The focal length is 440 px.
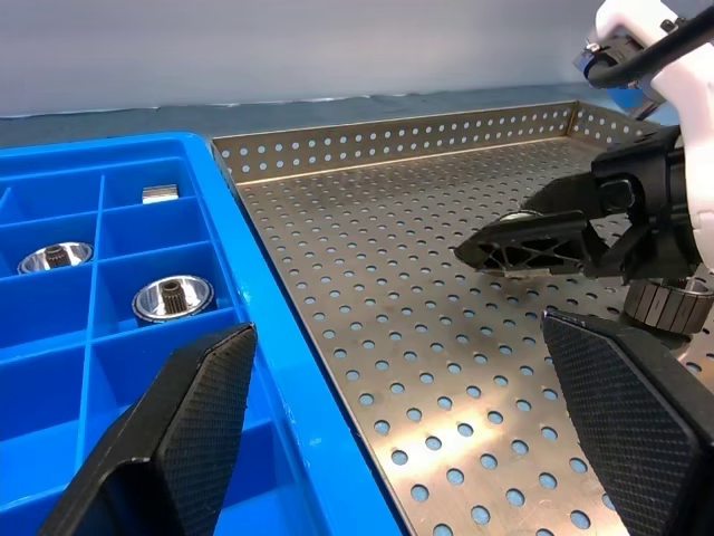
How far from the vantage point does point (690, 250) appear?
0.188m

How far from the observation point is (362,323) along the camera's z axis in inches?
9.72

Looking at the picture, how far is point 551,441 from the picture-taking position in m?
0.190

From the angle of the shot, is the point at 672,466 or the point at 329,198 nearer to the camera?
the point at 672,466

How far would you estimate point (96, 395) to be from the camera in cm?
14.4

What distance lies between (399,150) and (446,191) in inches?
2.90

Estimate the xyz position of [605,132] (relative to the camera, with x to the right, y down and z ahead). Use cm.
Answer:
(26.7, -15.2, 47.2)

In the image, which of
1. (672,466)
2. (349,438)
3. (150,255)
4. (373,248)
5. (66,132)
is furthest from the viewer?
(66,132)

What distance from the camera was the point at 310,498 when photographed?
0.351 feet

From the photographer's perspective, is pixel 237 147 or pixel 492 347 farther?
pixel 237 147

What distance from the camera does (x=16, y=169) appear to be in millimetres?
240

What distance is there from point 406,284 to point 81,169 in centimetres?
20.3

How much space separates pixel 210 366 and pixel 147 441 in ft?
0.059

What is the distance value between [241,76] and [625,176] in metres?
0.470

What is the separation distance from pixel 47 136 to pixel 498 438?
48.7 centimetres

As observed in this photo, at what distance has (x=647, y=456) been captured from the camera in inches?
2.64

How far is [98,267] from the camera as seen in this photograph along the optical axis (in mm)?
189

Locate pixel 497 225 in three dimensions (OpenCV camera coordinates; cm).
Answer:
(7.6, -2.6, 24.2)

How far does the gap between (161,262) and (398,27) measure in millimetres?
500

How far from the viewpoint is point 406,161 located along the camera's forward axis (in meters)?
0.435

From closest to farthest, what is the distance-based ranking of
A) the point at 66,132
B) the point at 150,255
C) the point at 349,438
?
1. the point at 349,438
2. the point at 150,255
3. the point at 66,132

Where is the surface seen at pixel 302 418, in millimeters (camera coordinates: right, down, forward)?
(-15, 39, 118)

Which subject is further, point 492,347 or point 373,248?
point 373,248
